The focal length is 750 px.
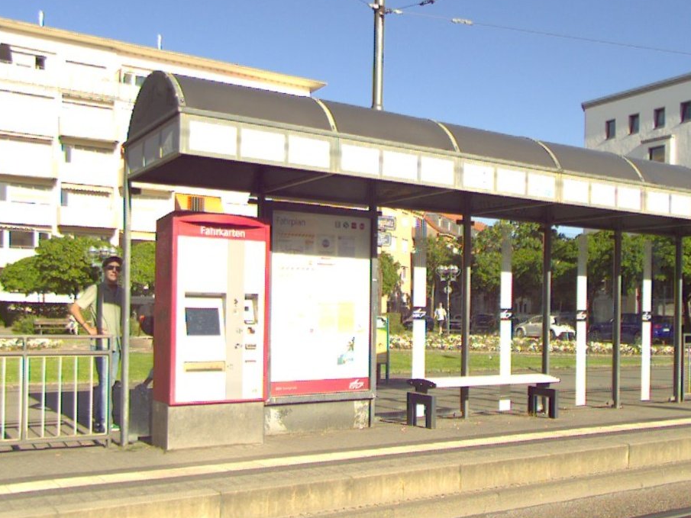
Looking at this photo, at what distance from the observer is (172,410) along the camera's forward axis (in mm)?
6123

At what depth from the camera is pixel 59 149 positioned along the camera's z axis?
49.0m

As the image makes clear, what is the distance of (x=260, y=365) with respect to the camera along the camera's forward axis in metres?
6.64

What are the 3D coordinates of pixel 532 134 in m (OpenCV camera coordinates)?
(1.92, -1.22, 7.90)

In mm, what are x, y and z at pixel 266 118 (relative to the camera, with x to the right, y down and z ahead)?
(-611, -1024, 5776)

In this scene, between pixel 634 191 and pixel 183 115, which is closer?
pixel 183 115

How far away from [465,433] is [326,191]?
266 centimetres

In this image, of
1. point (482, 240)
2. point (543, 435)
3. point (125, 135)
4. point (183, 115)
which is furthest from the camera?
point (482, 240)

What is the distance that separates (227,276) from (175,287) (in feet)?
1.57

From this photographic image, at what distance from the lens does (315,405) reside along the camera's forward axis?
744 centimetres

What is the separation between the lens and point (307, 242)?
7386 mm

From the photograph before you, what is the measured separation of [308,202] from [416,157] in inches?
50.7

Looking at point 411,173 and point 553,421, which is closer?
point 411,173

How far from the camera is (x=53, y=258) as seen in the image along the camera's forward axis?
33136 millimetres

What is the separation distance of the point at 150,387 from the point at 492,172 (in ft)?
11.9

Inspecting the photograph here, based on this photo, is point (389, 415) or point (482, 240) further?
point (482, 240)

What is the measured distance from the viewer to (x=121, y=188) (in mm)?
6511

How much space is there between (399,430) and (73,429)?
3169 millimetres

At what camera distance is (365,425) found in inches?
291

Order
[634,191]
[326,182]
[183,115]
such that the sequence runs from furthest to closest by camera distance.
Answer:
[634,191], [326,182], [183,115]

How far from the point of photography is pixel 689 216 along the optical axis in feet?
29.9

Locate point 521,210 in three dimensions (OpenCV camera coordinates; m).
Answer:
(2.11, -0.55, 9.20)

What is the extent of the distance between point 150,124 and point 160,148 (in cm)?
39
